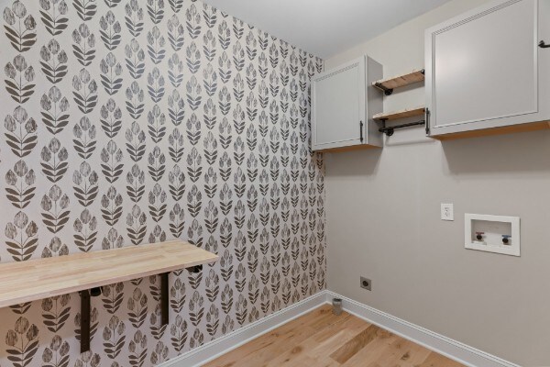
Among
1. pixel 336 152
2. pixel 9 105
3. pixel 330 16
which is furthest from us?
pixel 336 152

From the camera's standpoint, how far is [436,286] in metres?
2.05

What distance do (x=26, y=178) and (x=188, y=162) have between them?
84cm

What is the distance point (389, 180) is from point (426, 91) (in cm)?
77

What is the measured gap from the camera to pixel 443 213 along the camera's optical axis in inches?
78.9

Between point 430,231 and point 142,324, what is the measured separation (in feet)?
6.98

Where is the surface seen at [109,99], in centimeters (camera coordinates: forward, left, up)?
(158, 97, 49)

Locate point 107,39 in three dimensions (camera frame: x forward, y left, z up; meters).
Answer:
(1.57, 0.98, 0.84)

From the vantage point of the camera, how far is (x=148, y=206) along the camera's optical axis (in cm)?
172

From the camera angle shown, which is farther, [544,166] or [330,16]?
[330,16]

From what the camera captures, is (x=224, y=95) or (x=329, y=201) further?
(x=329, y=201)

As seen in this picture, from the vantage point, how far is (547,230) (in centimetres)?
160

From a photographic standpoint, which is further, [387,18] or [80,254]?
[387,18]

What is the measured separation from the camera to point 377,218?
242 centimetres

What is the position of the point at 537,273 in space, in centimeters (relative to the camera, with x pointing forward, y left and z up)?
(163, -159, -55)

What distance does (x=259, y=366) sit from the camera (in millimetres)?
1893

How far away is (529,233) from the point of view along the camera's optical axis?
1.65 m

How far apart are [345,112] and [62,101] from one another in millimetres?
1984

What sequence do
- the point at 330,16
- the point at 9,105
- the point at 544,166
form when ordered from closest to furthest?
1. the point at 9,105
2. the point at 544,166
3. the point at 330,16

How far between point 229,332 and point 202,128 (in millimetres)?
1568

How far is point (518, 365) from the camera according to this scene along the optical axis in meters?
1.69

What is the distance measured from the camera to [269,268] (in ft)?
7.79

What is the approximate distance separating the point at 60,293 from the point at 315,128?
2.21 metres
